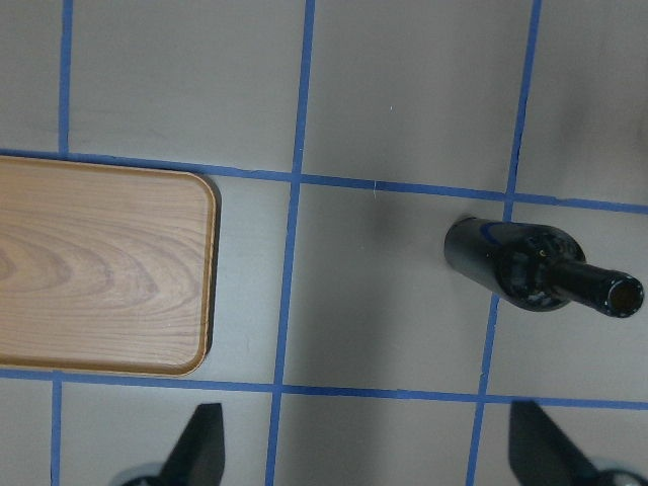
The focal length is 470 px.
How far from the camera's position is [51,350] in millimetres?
508

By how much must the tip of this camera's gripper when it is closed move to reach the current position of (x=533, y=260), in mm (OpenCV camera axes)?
(147, -44, 202)

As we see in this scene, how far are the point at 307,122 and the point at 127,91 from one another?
188 millimetres

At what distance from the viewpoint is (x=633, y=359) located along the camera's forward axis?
567 millimetres

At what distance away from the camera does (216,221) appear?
0.50m

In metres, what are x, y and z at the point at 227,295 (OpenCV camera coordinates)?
(-0.112, 0.059, 0.517)

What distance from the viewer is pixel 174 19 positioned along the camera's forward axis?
1.567 feet

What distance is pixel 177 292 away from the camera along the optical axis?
510 millimetres

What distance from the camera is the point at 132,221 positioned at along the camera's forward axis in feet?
1.63

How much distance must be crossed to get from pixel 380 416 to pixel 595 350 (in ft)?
0.89

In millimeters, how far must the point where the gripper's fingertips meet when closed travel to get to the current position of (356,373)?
392

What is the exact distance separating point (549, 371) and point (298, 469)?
1.051ft

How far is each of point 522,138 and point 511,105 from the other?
1.49 inches

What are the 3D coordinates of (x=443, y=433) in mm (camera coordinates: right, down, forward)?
(138, 229, 559)

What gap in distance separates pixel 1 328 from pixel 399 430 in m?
0.46

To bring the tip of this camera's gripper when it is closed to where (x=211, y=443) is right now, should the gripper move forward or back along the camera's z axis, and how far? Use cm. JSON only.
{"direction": "back", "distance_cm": 2.7}

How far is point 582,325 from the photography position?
556 millimetres

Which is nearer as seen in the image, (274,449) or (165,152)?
(165,152)

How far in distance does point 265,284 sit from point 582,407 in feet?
1.36

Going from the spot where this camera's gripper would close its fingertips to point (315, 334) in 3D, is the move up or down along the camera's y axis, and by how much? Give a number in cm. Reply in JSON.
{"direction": "down", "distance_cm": 4.6}

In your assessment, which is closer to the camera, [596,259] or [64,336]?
[64,336]

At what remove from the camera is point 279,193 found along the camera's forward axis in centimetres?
50.8

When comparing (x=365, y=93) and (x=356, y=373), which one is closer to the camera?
(x=365, y=93)

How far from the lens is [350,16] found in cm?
49.1

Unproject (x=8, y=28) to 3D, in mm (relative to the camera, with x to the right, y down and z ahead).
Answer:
(-321, -214, 466)
